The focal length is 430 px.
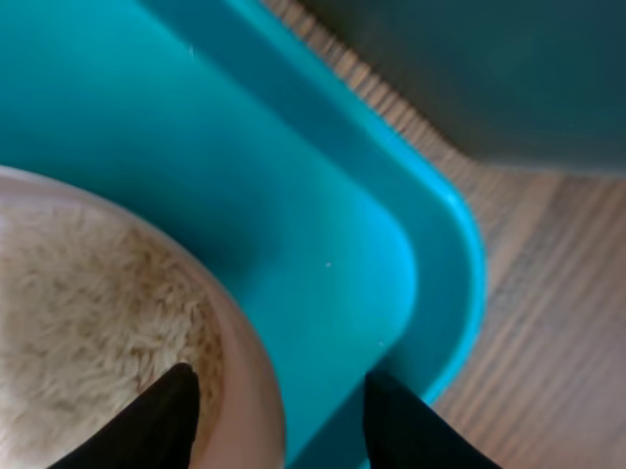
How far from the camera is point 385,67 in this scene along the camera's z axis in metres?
0.122

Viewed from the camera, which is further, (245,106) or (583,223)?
(583,223)

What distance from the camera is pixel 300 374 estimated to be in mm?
146

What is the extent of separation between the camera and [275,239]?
0.428 ft

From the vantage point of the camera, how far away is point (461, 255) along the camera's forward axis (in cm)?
13.2

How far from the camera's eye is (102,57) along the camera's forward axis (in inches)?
4.19

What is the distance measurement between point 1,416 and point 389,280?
12.3 cm

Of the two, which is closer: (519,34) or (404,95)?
(519,34)

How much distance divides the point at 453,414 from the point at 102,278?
0.141m

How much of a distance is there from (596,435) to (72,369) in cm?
21.2

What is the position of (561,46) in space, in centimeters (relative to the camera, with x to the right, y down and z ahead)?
(4.3, -3.3, 7.6)

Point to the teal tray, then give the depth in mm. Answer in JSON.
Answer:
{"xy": [256, 170], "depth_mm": 124}

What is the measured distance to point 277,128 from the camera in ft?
0.398

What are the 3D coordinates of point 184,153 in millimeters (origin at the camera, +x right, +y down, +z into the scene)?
(-36, -23, 117)

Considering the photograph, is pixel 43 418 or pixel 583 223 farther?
pixel 583 223

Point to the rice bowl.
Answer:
(241, 352)

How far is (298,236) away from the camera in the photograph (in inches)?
5.20

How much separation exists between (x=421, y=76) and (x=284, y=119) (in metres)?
0.038

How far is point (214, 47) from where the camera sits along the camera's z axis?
0.109 m
